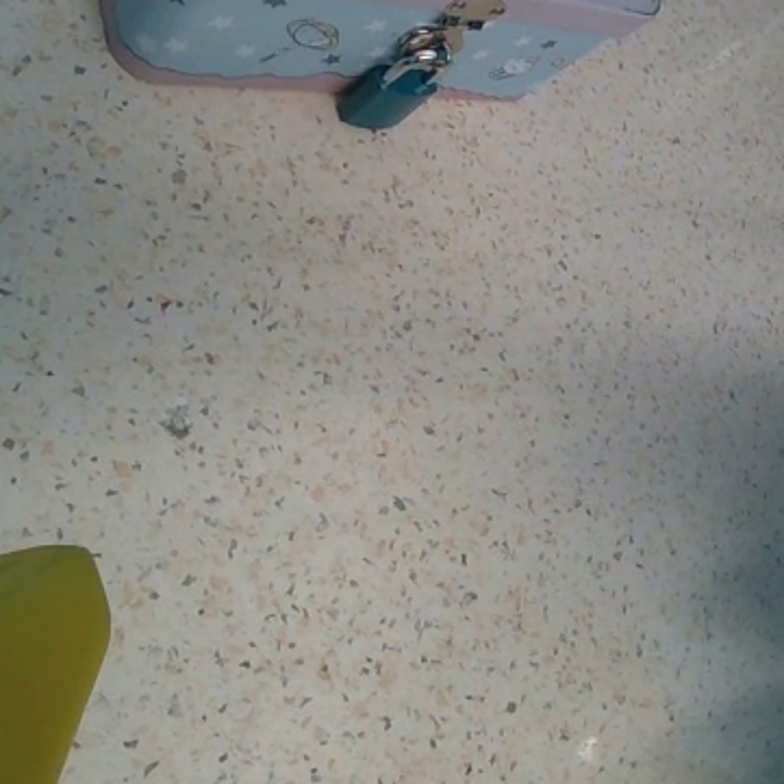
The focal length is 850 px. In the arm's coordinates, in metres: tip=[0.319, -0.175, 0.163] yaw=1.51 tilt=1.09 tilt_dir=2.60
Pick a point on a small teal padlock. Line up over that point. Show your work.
Small teal padlock: pixel (398, 87)
Spot straight below the gripper: (92, 628)
Error right in the picture ≈ 0.053 m
Error up in the picture ≈ 0.166 m
Picture right, in the arm's axes = (cos(yaw), sin(yaw)) = (cos(1.51), sin(1.51)) = (0.061, 0.998)
Picture up, in the arm's axes = (-sin(yaw), cos(yaw)) = (-0.998, 0.061)
Move = error right × picture right + error up × picture up = 0.053 × (0.061, 0.998) + 0.166 × (-0.998, 0.061) = (-0.162, 0.063) m
Goal = tip + move = (0.319, -0.175) + (-0.162, 0.063) = (0.157, -0.112) m
Length of the move = √((-0.162)² + 0.063²) = 0.174 m
Lined up before moving (within 0.02 m)? 0.174 ≥ 0.02, so no
